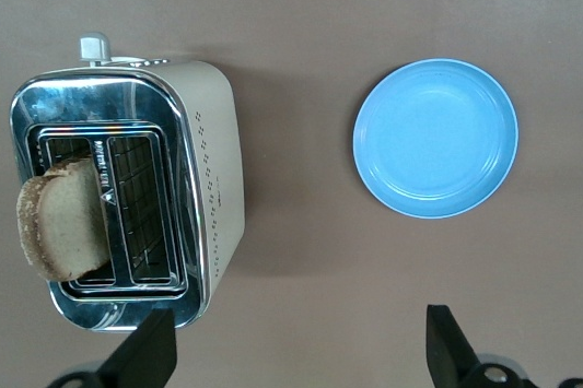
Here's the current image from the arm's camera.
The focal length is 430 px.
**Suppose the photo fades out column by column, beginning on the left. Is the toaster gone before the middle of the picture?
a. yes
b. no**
a

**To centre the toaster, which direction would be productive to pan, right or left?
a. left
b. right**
a

